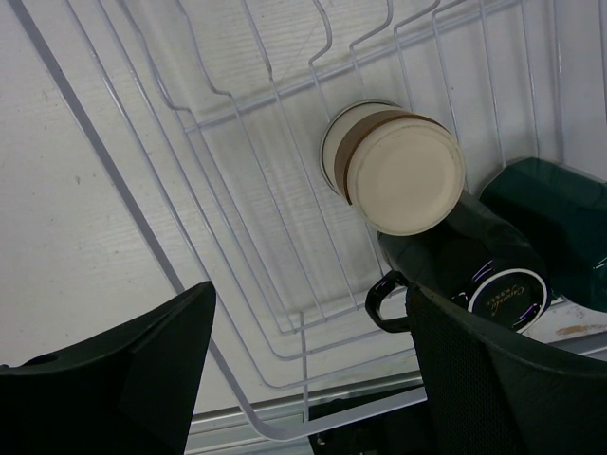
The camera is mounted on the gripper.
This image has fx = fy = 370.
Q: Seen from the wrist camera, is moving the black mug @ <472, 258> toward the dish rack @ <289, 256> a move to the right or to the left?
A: left
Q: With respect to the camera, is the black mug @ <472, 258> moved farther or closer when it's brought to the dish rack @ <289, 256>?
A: farther
